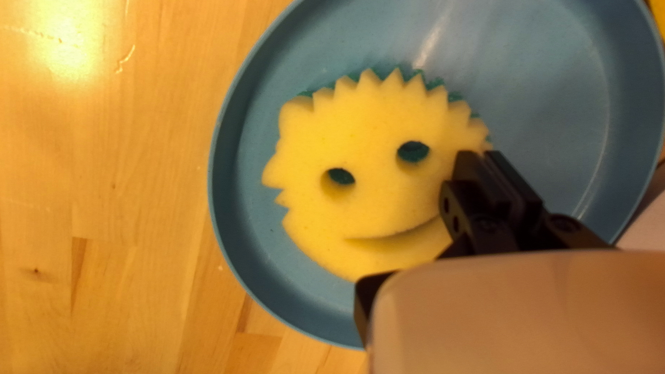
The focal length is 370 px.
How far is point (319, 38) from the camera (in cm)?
17.5
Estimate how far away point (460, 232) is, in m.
0.12
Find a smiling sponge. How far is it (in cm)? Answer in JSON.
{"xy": [367, 145], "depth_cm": 15.3}
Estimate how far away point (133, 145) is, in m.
0.19
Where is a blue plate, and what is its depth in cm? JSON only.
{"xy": [553, 97], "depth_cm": 20.4}
